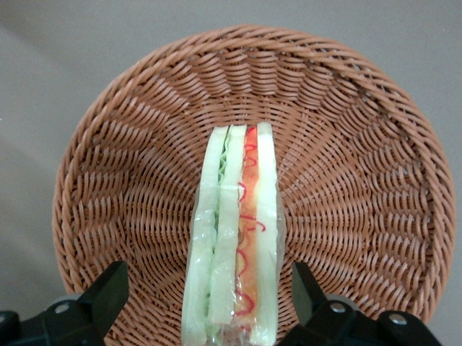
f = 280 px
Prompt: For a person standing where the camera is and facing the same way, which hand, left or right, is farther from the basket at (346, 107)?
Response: left

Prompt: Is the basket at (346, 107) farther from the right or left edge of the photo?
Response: left

